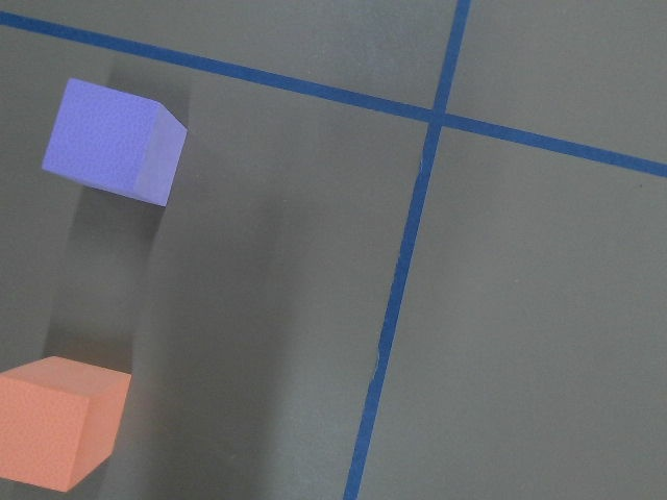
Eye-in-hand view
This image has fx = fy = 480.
Along the viewing direction, how far away is the surface at (38, 390)? A rough figure will do.
That's 11 inches.
i need the depth for the surface at (115, 197)
A rough figure will do.
Depth: 14 inches.
What's the camera depth reading for the surface at (523, 344)? A rough figure will do.
That's 14 inches.
